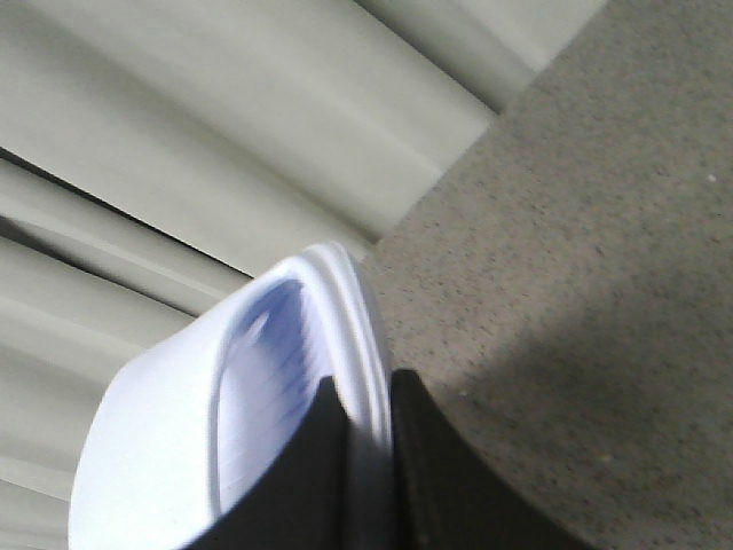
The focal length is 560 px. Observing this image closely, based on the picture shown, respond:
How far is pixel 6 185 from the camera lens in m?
0.465

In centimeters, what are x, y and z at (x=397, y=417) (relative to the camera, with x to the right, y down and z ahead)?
(0.4, 2.6, 9.3)

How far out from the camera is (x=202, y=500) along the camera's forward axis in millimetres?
137

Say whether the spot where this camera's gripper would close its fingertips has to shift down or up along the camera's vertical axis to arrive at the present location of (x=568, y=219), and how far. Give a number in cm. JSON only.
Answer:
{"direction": "up", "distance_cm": 5.9}

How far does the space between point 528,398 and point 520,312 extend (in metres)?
0.057

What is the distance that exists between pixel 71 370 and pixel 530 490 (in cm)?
54.9

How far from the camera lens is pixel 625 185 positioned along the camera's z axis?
0.328m

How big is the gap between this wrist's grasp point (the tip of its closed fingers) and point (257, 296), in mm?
59

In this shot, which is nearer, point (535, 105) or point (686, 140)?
point (686, 140)

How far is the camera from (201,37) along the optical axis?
43.9 centimetres

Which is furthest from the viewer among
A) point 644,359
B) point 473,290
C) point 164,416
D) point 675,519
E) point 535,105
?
point 535,105

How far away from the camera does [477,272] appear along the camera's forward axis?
39.6 cm

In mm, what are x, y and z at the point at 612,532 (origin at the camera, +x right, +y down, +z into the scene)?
(103, 115, 241)

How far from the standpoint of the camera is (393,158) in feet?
1.641

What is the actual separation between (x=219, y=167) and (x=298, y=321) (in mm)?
358

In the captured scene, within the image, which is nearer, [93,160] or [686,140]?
[686,140]

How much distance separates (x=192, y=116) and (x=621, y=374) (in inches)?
15.14

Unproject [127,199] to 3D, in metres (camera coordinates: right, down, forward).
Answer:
(-0.207, -0.054, 0.479)

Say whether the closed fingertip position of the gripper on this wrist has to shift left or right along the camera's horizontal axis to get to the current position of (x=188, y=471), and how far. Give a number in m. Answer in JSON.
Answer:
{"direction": "left", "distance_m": 0.047}

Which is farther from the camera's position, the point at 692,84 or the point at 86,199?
the point at 86,199

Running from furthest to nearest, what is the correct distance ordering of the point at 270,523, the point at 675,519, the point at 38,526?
the point at 38,526 > the point at 675,519 > the point at 270,523

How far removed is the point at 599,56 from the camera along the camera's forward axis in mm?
406

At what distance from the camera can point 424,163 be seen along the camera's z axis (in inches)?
19.47

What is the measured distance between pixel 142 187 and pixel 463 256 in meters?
0.273

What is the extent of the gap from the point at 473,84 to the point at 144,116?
0.271 meters

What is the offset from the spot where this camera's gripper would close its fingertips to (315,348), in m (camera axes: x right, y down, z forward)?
(-0.016, -0.009, 0.035)

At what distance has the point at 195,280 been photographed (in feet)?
1.772
